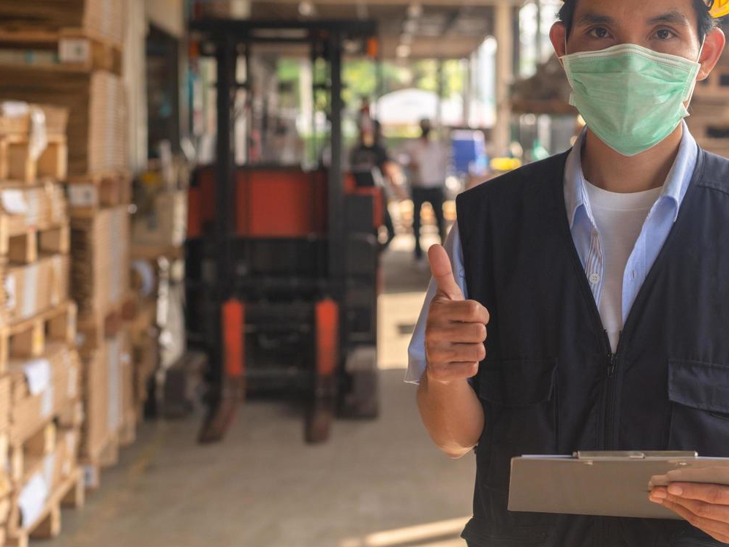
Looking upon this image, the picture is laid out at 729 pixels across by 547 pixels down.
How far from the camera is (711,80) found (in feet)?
25.5

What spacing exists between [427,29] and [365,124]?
17935 mm

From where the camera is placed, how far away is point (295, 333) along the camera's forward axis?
8.11 meters

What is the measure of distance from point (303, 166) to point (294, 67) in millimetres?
44750

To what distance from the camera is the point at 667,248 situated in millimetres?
1818

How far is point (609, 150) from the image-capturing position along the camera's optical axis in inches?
78.8

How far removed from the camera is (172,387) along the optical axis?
758 centimetres

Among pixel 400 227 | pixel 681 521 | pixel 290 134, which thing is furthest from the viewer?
pixel 400 227

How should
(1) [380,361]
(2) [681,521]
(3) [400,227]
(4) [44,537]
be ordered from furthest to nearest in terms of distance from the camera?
(3) [400,227]
(1) [380,361]
(4) [44,537]
(2) [681,521]

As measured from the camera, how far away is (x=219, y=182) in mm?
7940

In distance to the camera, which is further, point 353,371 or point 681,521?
point 353,371

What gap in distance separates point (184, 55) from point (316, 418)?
8.93m

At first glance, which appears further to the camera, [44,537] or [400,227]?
[400,227]

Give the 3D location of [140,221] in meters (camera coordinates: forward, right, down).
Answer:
(9.04, -1.98, -0.46)

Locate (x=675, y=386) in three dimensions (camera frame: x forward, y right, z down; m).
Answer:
(1.76, 0.55, 0.20)

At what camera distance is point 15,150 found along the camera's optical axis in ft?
15.9

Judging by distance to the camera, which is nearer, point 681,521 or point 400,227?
point 681,521

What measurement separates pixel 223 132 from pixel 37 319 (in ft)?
10.5

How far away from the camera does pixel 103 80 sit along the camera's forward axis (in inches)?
237

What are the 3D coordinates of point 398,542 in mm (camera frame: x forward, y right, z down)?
(5357, 183, 1414)

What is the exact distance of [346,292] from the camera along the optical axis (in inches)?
318

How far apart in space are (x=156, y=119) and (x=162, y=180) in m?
5.26

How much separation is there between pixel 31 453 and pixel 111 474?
1339 millimetres
